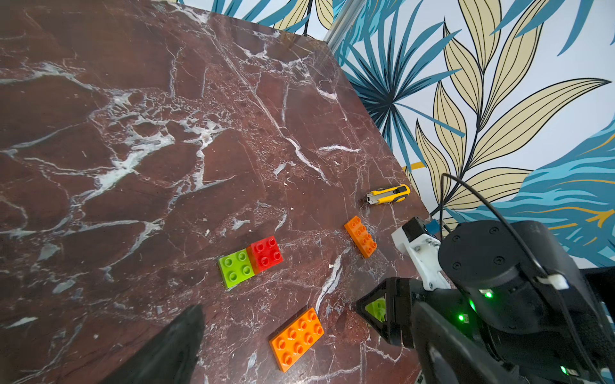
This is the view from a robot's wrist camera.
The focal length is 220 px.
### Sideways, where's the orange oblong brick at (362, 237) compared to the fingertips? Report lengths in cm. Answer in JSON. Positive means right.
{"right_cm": 9.7}

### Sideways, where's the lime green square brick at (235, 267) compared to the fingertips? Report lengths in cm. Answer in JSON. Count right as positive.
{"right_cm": -8.1}

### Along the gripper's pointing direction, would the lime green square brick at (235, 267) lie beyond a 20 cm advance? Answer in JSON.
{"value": false}

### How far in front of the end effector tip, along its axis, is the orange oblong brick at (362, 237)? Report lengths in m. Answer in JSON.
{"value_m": 0.239}

